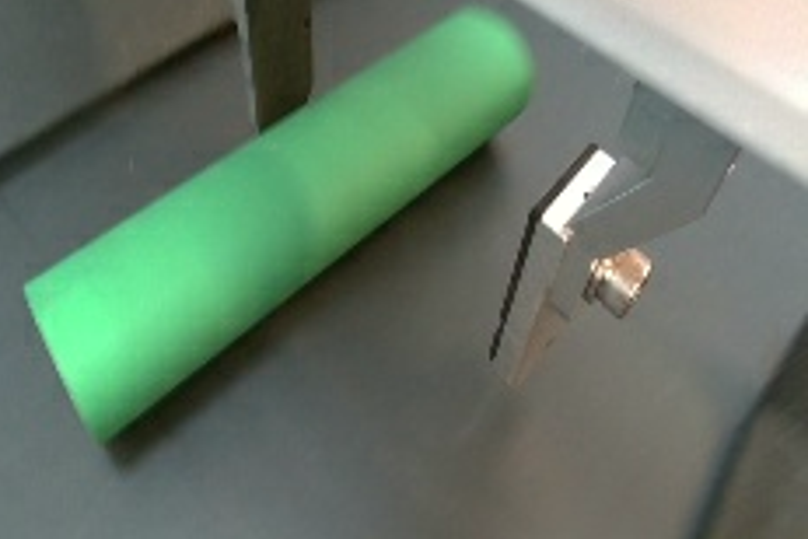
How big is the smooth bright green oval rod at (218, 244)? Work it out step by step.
True size ≈ 15.0 cm
Opposite edges: (59, 369), (504, 23)
Size in pixels = √((504 - 59)² + (369 - 23)²) = 564 px
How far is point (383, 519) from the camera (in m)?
0.128
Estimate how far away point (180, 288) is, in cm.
12.8
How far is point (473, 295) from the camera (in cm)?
16.1
